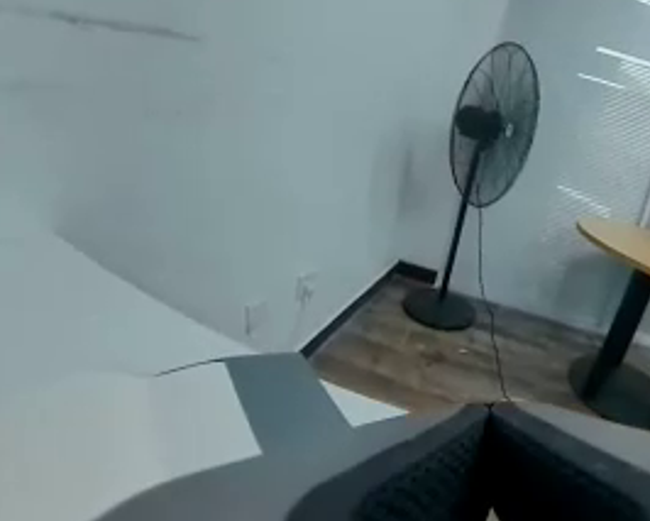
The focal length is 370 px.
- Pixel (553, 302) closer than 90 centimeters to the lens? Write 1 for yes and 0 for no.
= 0
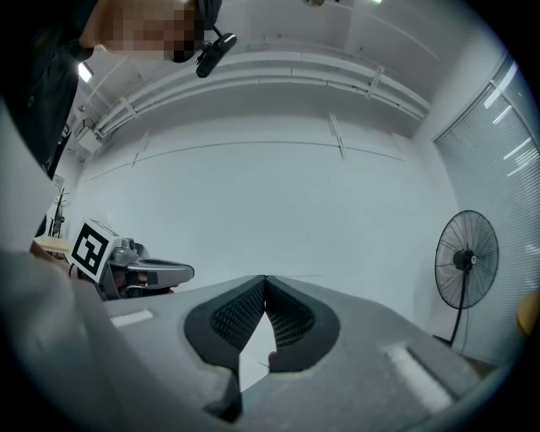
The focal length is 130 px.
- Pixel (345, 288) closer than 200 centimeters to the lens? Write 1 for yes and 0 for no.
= 1
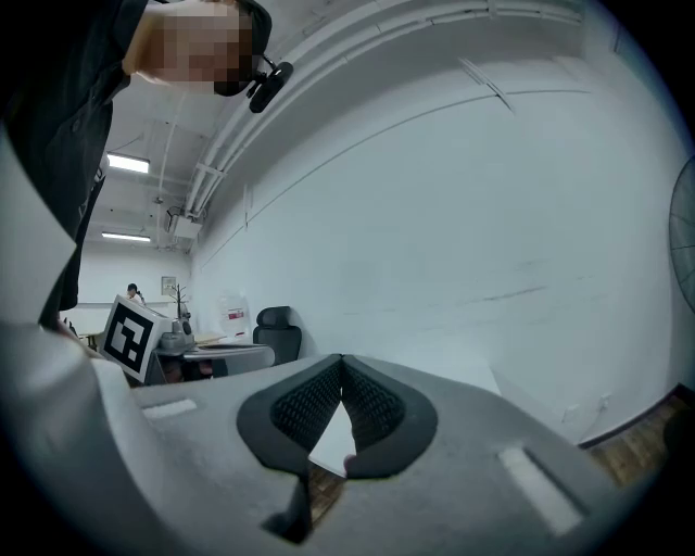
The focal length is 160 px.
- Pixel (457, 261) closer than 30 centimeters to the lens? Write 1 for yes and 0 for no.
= 0
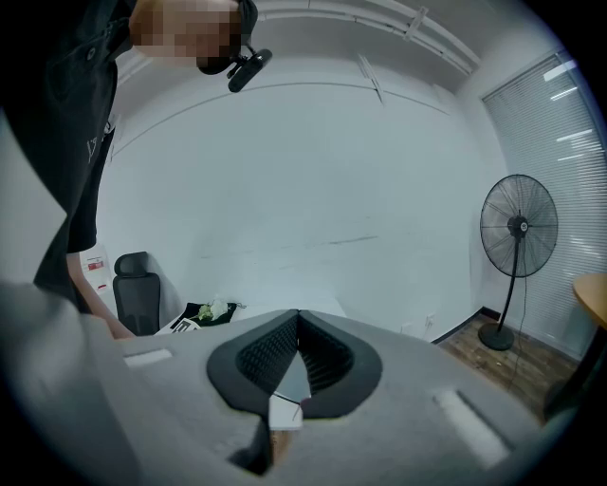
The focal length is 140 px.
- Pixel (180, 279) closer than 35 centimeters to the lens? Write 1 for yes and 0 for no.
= 0
